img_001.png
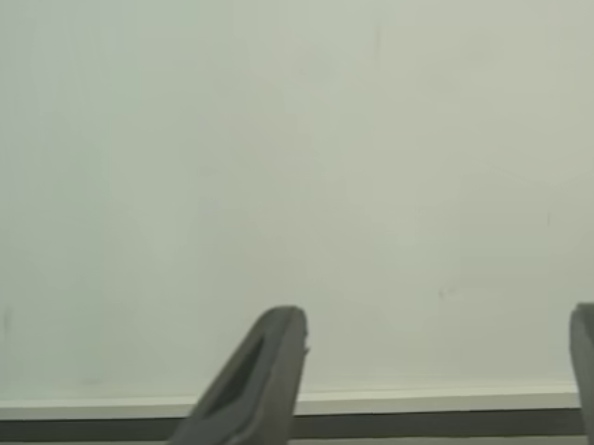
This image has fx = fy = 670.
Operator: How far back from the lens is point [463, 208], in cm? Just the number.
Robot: 65.9
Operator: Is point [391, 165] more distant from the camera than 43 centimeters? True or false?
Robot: true
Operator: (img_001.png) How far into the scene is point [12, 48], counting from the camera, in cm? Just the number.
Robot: 75.2
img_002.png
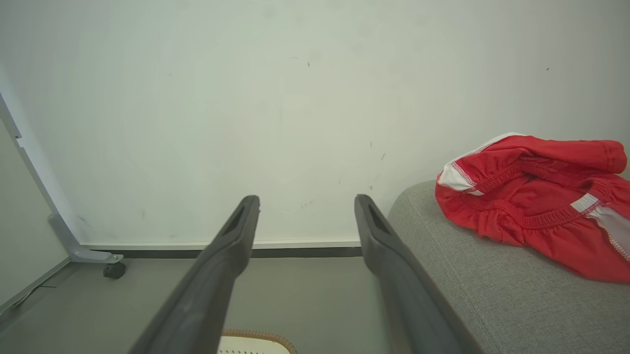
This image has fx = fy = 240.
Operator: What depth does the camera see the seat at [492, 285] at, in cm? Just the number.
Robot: 27.3
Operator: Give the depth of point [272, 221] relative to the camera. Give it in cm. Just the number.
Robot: 76.5
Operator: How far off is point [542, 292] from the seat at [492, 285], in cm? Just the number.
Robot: 4.6
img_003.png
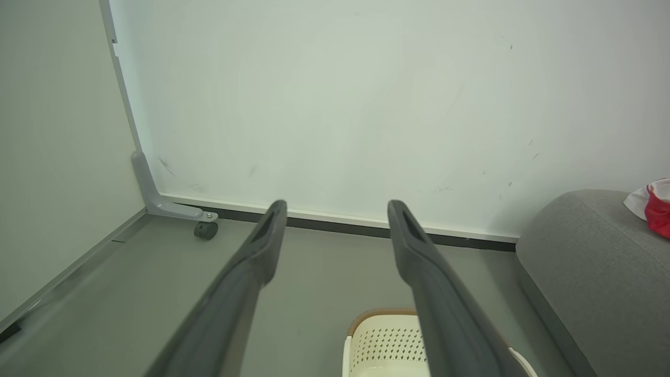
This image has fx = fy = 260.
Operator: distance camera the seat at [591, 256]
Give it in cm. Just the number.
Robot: 49.1
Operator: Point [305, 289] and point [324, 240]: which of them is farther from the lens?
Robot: point [324, 240]
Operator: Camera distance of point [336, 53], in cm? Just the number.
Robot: 56.9
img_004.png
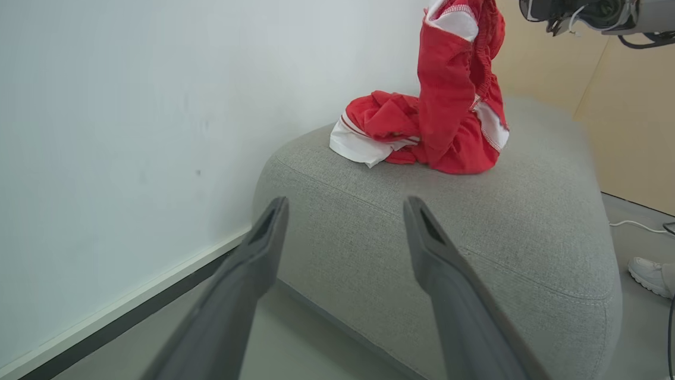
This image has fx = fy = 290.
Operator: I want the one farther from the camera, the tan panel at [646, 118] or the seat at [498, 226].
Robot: tan panel
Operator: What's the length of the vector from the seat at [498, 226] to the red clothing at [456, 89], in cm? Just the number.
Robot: 17.9
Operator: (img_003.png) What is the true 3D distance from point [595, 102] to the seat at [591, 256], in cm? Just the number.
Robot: 39.6
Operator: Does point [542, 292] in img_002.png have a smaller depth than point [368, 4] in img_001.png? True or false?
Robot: true
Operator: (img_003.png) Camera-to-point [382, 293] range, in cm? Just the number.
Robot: 66.9
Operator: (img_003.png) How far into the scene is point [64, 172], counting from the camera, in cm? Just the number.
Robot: 47.4
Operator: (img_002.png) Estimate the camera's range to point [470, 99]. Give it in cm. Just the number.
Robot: 56.1
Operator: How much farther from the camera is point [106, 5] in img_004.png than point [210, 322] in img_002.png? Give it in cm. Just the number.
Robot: 27.6
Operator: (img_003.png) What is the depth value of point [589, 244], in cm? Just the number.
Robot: 50.3
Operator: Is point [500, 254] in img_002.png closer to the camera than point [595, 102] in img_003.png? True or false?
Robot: true
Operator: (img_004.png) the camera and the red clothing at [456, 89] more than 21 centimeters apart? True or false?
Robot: true
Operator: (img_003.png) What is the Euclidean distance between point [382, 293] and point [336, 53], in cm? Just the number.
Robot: 60.2
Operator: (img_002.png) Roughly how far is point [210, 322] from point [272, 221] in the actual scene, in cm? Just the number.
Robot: 71.1
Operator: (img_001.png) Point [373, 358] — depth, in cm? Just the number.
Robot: 76.4
